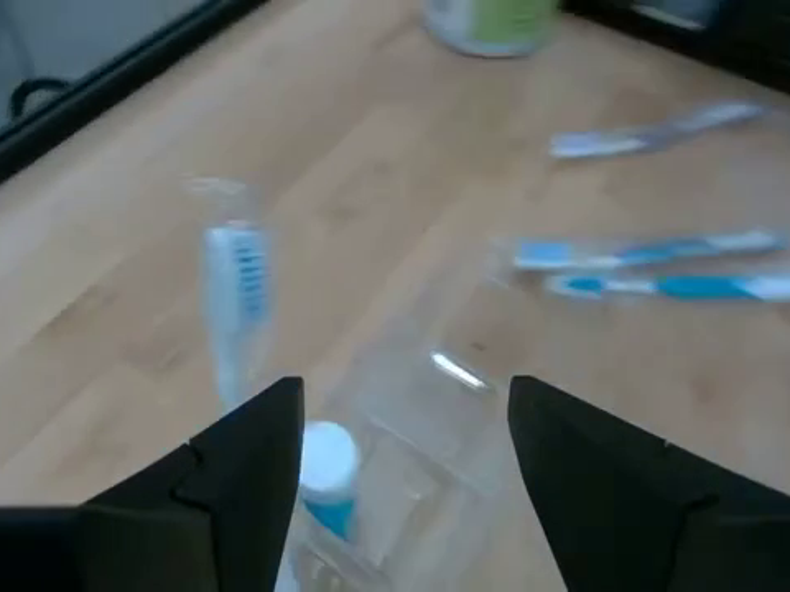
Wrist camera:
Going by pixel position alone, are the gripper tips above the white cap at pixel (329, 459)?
Yep.

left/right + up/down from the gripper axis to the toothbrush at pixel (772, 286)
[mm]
240 millimetres to the right, 45 millimetres down.

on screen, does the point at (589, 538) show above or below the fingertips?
Below.

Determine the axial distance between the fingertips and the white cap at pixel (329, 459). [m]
0.05 metres.

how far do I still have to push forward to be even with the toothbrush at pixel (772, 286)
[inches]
8 inches.

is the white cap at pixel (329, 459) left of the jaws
Yep.

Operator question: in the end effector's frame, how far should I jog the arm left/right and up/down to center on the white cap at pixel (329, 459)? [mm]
18 millimetres to the left, 51 millimetres down.

